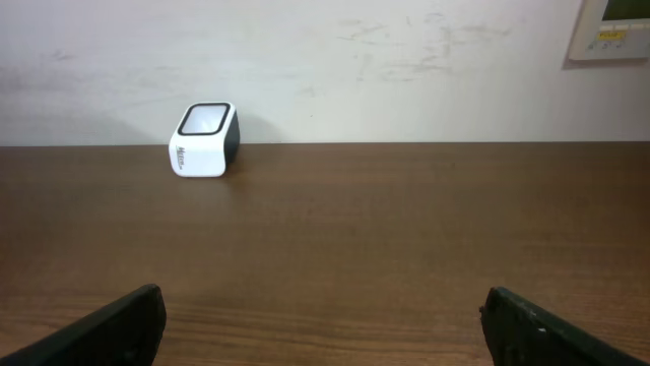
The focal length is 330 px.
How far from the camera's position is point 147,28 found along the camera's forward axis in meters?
0.57

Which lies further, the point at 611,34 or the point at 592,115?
the point at 592,115

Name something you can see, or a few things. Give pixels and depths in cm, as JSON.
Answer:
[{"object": "wall panel", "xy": [609, 28], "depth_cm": 49.9}]

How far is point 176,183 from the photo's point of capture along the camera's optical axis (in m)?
0.52

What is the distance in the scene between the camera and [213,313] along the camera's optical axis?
29.9 cm

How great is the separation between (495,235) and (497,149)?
0.836 feet

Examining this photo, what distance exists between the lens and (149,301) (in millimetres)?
87

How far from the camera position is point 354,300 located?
11.99 inches

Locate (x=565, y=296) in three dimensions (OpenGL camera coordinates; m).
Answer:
(0.220, -0.103, -0.295)

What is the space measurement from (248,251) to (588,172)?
1.663 ft

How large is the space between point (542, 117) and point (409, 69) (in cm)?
25.5

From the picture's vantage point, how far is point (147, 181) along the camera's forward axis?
53.4 centimetres

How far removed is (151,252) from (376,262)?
0.838 feet

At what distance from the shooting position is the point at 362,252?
1.185ft

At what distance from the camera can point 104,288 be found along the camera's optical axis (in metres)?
0.33

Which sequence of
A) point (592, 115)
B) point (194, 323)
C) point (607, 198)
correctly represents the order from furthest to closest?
point (592, 115) > point (607, 198) > point (194, 323)

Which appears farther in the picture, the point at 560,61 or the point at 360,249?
the point at 560,61

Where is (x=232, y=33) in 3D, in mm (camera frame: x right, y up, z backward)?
(-153, 253, -559)
